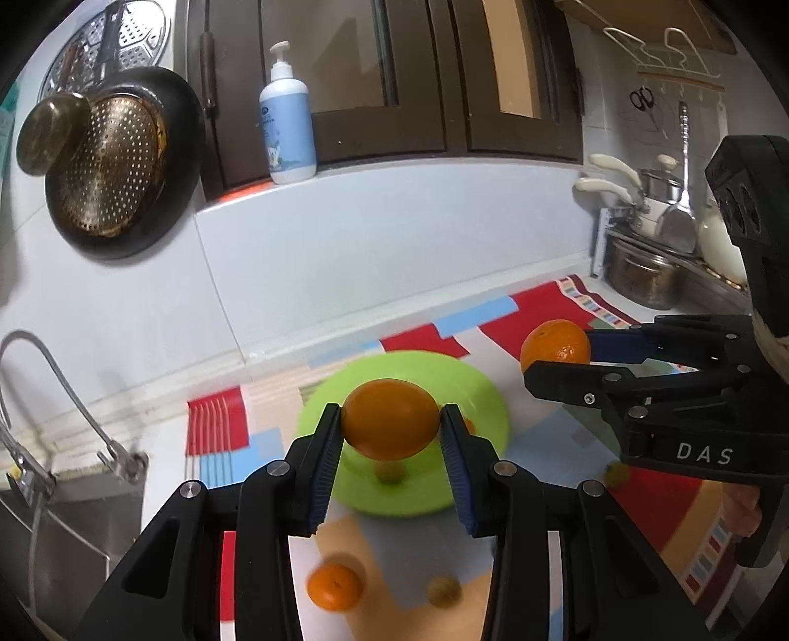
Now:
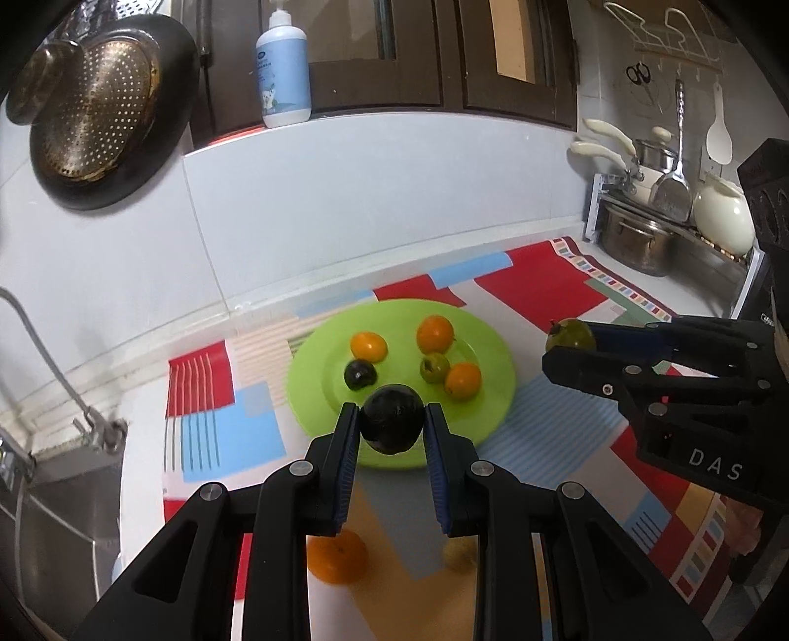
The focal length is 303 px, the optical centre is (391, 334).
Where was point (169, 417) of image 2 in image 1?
[188, 455]
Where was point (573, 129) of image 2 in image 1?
[580, 163]
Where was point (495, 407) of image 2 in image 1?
hidden
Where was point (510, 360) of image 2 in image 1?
[504, 414]
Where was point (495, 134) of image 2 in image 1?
[499, 179]
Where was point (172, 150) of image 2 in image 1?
[184, 207]
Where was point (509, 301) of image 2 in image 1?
[511, 349]
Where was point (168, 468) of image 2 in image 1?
hidden
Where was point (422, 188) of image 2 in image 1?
[427, 240]
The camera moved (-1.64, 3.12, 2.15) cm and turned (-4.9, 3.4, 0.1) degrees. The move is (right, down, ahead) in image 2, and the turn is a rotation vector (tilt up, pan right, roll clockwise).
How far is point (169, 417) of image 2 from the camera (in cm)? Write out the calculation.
Match in image 1: (188, 455)
Lens distortion: too large to triangulate
Depth ≈ 25.1 cm
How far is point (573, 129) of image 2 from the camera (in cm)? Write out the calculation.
Match in image 1: (580, 163)
Lens distortion: too large to triangulate
Depth ≈ 48.7 cm
